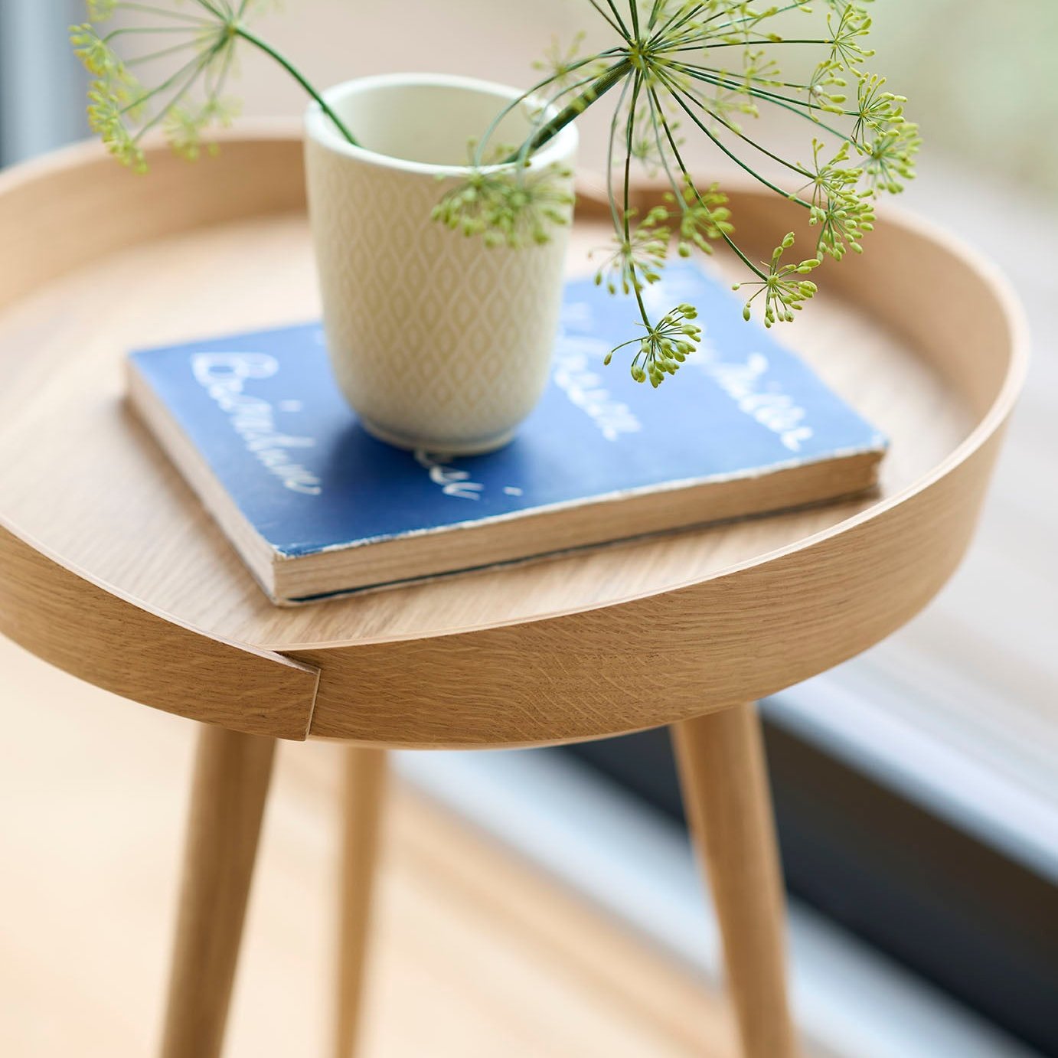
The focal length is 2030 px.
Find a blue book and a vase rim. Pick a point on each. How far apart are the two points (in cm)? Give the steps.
Blue book: at (520, 488), depth ≈ 59.8 cm
Vase rim: at (428, 80), depth ≈ 61.9 cm
Gap across the image ≈ 12.8 cm
Depth gap = 61.9 - 59.8 = 2.1 cm
Total distance = √(gap across the image² + depth gap²) = √(12.8² + 2.1²) = 13.0 cm
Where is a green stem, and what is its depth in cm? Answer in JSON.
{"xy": [298, 78], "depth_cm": 57.8}
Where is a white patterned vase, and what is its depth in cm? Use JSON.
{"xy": [422, 274], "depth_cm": 57.4}
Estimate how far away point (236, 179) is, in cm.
77.8
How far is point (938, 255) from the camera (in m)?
0.71
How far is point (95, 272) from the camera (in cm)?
73.7
